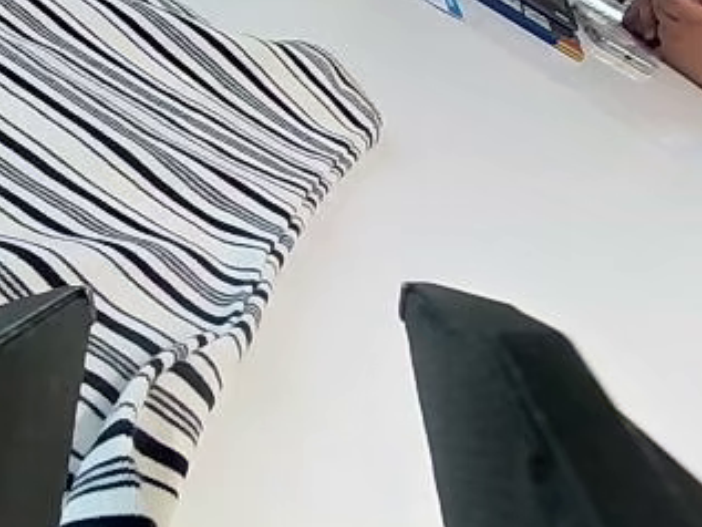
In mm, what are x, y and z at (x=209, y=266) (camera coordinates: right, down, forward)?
(-42, 1, 195)

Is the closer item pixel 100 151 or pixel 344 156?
pixel 100 151

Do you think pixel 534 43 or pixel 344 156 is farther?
pixel 534 43

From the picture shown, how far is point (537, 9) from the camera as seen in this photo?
0.71 meters

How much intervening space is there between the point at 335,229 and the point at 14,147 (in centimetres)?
11.4

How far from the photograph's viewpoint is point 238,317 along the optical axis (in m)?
0.18

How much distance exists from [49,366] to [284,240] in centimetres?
14.5

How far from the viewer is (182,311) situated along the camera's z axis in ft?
0.58

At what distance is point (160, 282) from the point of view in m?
0.18

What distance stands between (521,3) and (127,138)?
1.896 feet

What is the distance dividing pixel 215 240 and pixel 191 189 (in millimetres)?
22

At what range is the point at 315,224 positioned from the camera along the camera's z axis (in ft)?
0.80

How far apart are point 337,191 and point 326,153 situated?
21 millimetres

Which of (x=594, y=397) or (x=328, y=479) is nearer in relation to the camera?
(x=594, y=397)

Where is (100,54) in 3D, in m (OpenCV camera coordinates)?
(-0.096, -0.081, 0.248)

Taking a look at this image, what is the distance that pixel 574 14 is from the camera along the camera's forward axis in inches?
31.46

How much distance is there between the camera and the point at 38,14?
0.24 meters

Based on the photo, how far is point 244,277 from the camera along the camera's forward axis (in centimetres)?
19.9

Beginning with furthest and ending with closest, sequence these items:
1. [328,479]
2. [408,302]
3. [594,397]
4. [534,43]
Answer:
[534,43]
[328,479]
[408,302]
[594,397]

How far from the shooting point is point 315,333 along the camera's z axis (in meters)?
0.20

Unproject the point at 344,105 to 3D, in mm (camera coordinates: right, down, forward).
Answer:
(-4, -74, 317)

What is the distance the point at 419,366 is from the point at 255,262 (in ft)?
0.37

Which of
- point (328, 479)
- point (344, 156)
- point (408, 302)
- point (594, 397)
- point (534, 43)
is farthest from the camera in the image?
point (534, 43)
